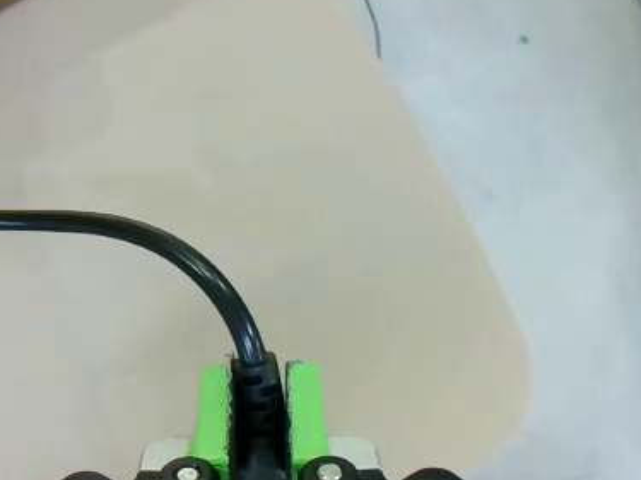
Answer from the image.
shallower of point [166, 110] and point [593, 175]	point [166, 110]
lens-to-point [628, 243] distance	146.9 cm
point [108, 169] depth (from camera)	35.4 cm
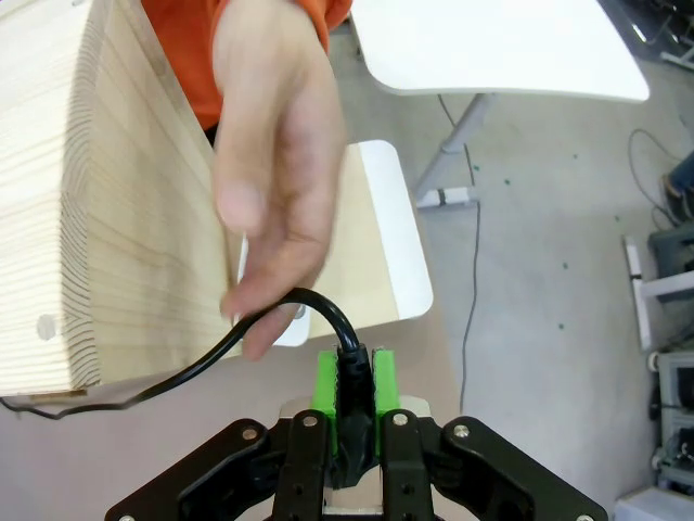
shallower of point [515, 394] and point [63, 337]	point [63, 337]
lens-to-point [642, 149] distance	163.8 cm
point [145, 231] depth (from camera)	17.7 cm
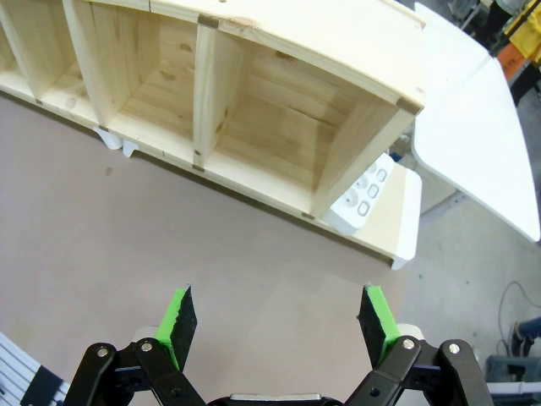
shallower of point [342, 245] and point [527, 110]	point [342, 245]
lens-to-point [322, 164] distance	51.9 cm
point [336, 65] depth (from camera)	23.5 cm
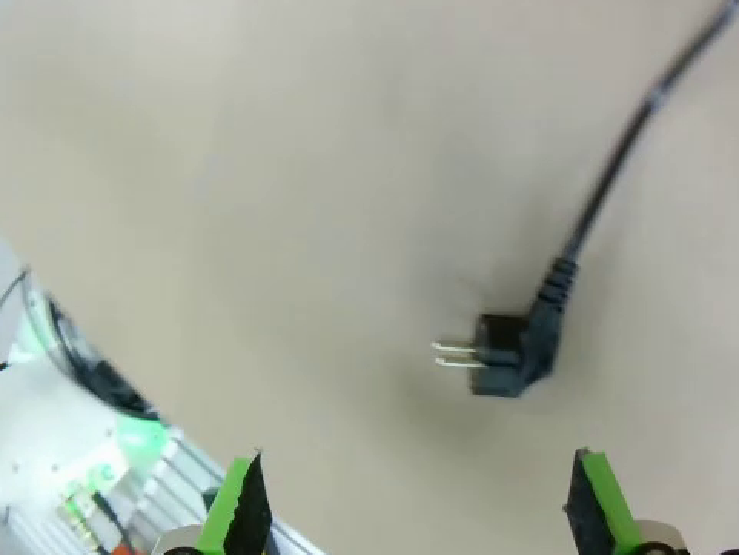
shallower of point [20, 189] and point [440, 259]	point [440, 259]
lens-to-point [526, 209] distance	24.6 cm
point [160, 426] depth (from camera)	49.9 cm
